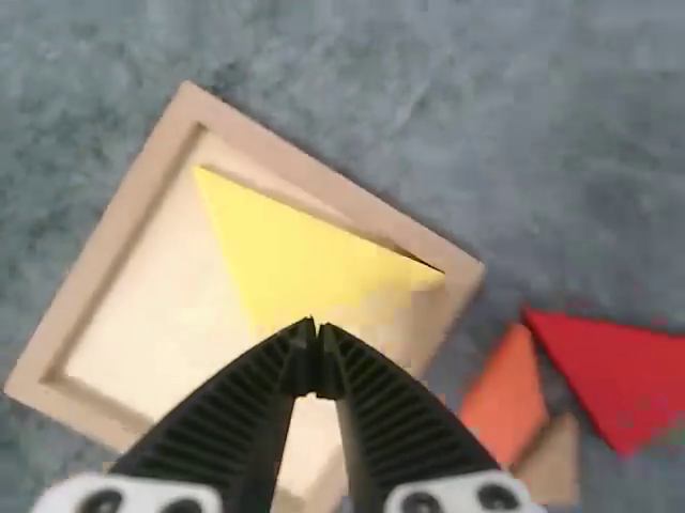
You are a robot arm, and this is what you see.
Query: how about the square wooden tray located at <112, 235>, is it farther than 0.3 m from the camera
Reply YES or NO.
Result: NO
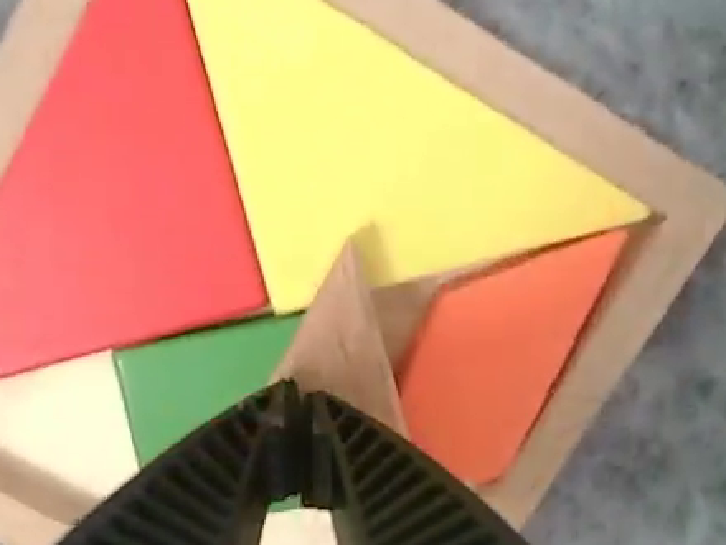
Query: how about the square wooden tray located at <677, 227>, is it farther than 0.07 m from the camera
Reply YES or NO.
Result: YES
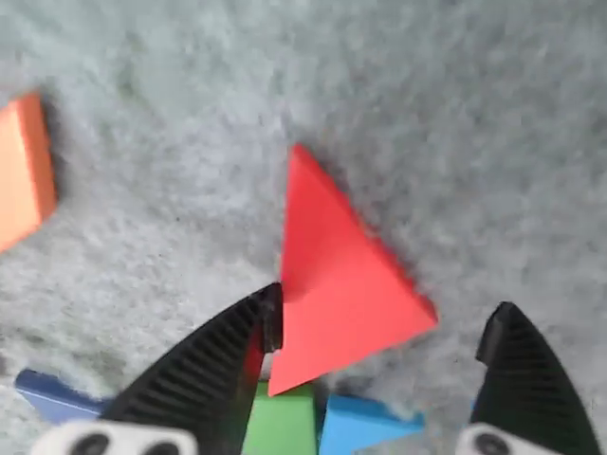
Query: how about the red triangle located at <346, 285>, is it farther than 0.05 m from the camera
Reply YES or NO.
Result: YES
